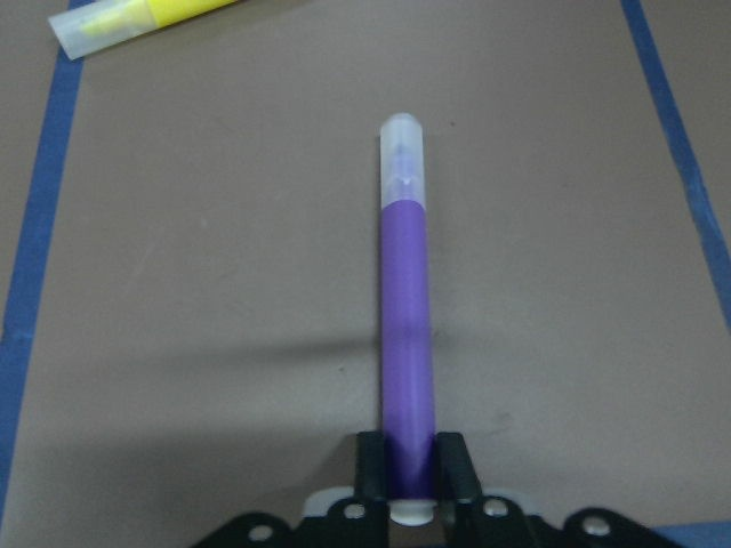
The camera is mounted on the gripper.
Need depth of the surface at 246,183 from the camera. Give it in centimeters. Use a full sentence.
Seen from the camera, the surface at 246,183 lies at a depth of 19.2 centimeters.
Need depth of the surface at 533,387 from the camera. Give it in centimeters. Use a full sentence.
Seen from the camera, the surface at 533,387 lies at a depth of 17.3 centimeters.
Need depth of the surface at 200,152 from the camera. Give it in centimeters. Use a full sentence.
Seen from the camera, the surface at 200,152 lies at a depth of 19.5 centimeters.
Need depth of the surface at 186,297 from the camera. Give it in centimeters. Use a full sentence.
Seen from the camera, the surface at 186,297 lies at a depth of 17.4 centimeters.
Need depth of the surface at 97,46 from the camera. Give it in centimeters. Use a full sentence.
Seen from the camera, the surface at 97,46 lies at a depth of 20.3 centimeters.
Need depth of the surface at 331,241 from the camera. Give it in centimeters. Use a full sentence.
Seen from the camera, the surface at 331,241 lies at a depth of 18.7 centimeters.
